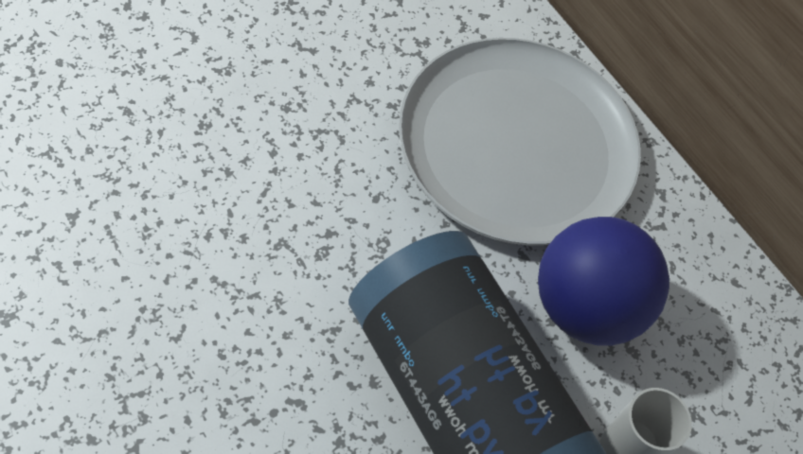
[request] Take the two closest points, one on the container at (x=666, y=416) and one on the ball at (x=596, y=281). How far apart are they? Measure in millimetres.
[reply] 32 millimetres
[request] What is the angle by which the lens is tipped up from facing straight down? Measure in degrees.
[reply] 30°
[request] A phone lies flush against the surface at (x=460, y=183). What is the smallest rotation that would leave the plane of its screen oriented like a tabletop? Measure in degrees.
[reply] 0°
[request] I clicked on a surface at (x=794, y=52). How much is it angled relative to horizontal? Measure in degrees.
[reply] 90°
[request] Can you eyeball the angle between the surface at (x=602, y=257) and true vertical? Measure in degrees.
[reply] 69°
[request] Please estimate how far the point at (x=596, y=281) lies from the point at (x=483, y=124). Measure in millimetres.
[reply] 145 millimetres
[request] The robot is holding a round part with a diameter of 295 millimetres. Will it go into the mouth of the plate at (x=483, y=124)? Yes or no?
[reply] No
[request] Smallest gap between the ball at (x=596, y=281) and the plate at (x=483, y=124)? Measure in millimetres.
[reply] 7 millimetres
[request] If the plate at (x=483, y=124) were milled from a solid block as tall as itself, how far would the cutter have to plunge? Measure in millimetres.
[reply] 11 millimetres
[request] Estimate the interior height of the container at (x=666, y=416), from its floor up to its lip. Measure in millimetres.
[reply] 42 millimetres
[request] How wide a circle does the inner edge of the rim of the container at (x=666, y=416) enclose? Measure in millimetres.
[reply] 28 millimetres
